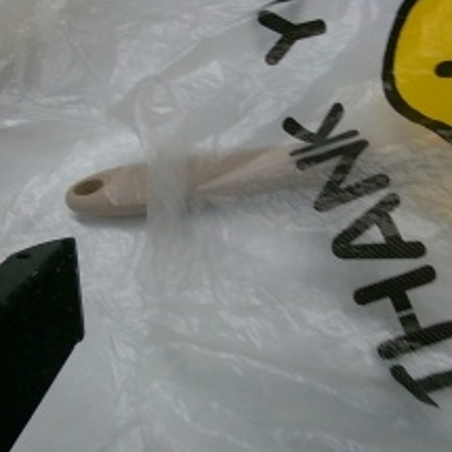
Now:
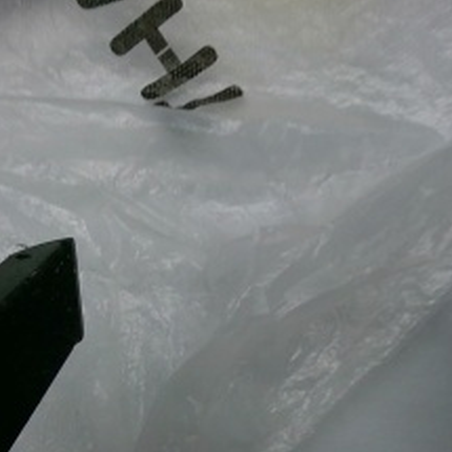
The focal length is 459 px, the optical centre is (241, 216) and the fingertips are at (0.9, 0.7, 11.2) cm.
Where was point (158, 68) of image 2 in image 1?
[395, 325]
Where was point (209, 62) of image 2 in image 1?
[450, 333]
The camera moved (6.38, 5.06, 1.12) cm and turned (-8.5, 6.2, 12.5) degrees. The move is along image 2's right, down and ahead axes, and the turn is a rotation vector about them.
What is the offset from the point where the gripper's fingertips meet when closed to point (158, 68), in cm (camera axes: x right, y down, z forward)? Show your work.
Match in image 1: (395, 325)
Lens distortion: small
Without the rotation = (395, 325) rotated by (8.5, -6.2, -12.5) degrees = (351, 225)
Shift in x = 351 − 158 = 193 px
Pixels from centre = 351 − 241 = 110 px
Depth = (focal length × move right − pixels from centre × move ahead) ÷ shift = (459 × 6.38 − 110 × 1.12) ÷ 193 = (2928.42 − 123.2) ÷ 193 = 2805.22 ÷ 193 = 14.5 cm
Right of the camera = (x − centre x) × depth ÷ focal length = (158 − 241) × 14.5 ÷ 459 = -2.6 cm
Down from the camera = (y − centre y) × depth ÷ focal length = (68 − 216) × 14.5 ÷ 459 = -4.7 cm
From the fingertips = (right, down, depth) − fingertips = (-2.6, -4.7, 14.5) − (0.9, 0.7, 11.2) = (-3.5, -5.4, 3.3) cm
Between the fingers? no
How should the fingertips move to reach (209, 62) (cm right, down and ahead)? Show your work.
Match in image 1: (450, 333)
Lens distortion: small
Without the rotation = (450, 333) rotated by (8.5, -6.2, -12.5) degrees = (401, 220)
Shift in x = 401 − 209 = 192 px
Pixels from centre = 401 − 241 = 160 px
Depth = (focal length × move right − pixels from centre × move ahead) ÷ shift = (459 × 6.38 − 160 × 1.12) ÷ 192 = (2928.42 − 179.2) ÷ 192 = 2749.22 ÷ 192 = 14.3 cm
Right of the camera = (x − centre x) × depth ÷ focal length = (209 − 241) × 14.3 ÷ 459 = -1.0 cm
Down from the camera = (y − centre y) × depth ÷ focal length = (62 − 216) × 14.3 ÷ 459 = -4.8 cm
From the fingertips = (right, down, depth) − fingertips = (-1.0, -4.8, 14.3) − (0.9, 0.7, 11.2) = (-1.9, -5.5, 3.1) cm
Between the fingers? no
